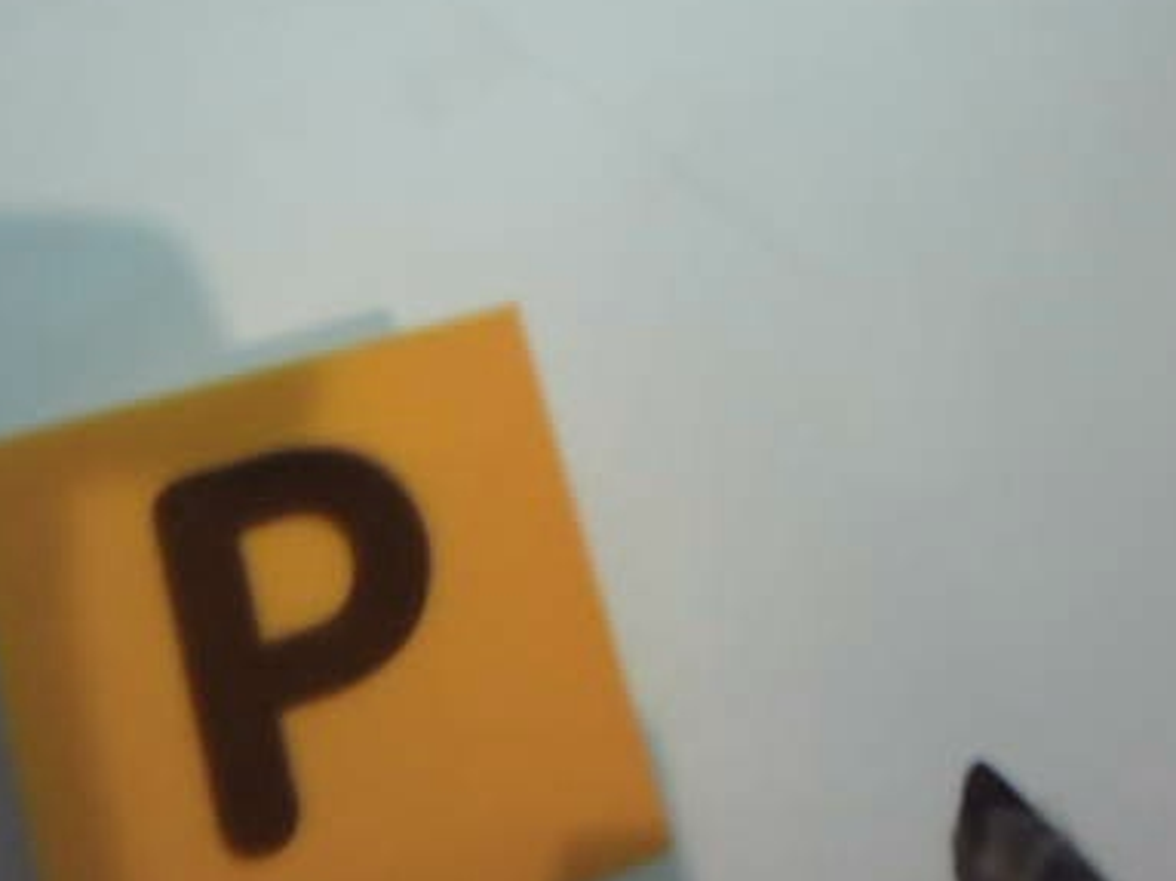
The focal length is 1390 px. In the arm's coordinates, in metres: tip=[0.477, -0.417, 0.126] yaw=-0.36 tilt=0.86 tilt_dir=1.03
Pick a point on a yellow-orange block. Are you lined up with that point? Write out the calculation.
Yellow-orange block: at (317, 655)
Going straight down, the gripper lands at: (385, 801)
Gap right in the picture ≈ -0.006 m
Gap up in the picture ≈ 0.011 m
Picture right, in the arm's axes = (cos(yaw), sin(yaw)) = (cos(-0.36), sin(-0.36)) = (0.936, -0.352)
Picture up, in the arm's axes = (-sin(yaw), cos(yaw)) = (0.352, 0.936)
Move = gap right × picture right + gap up × picture up = -0.006 × (0.936, -0.352) + 0.011 × (0.352, 0.936) = (-0.002, 0.012) m
Goal = tip + move = (0.477, -0.417) + (-0.002, 0.012) = (0.475, -0.405) m
Distance to move = √((-0.002)² + 0.012²) = 0.012 m
Lined up (within 0.02 m)? 0.012 < 0.02, so yes
